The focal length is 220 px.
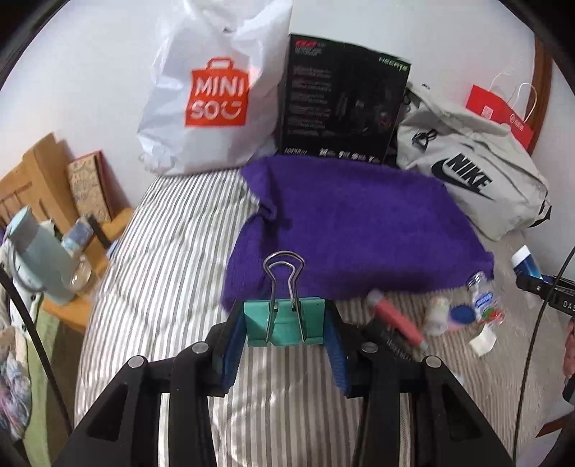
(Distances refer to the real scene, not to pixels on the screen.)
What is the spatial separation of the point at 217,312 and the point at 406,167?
424mm

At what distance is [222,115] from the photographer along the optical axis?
9.92 inches

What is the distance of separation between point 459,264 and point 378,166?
207mm

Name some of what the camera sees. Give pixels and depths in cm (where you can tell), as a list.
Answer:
- teal binder clip (286, 323): 11.1 cm
- black box (345, 104): 30.4 cm
- pale blue bottle (40, 252)
- small clear bottle (483, 298)
- grey Nike bag (474, 172)
- purple towel (345, 223): 27.8 cm

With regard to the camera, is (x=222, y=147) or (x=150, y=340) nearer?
(x=150, y=340)

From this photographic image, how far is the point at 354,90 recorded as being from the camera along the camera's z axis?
281 millimetres

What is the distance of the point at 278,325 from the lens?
111 millimetres

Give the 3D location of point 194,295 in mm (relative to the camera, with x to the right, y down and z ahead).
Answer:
(-91, 47, 209)

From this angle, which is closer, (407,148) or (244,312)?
(244,312)

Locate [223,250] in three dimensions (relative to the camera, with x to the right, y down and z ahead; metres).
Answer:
(-0.070, 0.001, 0.247)

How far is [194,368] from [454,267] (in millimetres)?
272

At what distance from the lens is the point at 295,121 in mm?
332

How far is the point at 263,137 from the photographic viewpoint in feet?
1.100

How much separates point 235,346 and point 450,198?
0.408 metres

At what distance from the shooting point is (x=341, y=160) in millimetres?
324

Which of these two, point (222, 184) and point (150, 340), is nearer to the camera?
point (150, 340)

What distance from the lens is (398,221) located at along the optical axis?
0.291 meters

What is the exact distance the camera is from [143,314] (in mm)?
187
